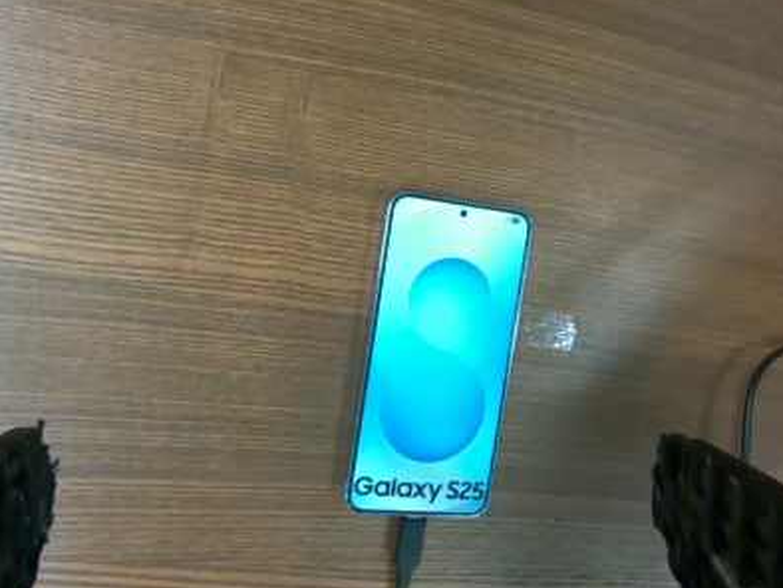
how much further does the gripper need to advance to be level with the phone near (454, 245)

Still 192 millimetres.

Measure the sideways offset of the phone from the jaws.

My estimate is 41 millimetres to the right.

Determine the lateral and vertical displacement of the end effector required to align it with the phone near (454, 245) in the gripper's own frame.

You'd move 41 millimetres to the right and 59 millimetres down.

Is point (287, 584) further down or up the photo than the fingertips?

In the photo, point (287, 584) appears further down.

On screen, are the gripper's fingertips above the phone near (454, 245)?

No.

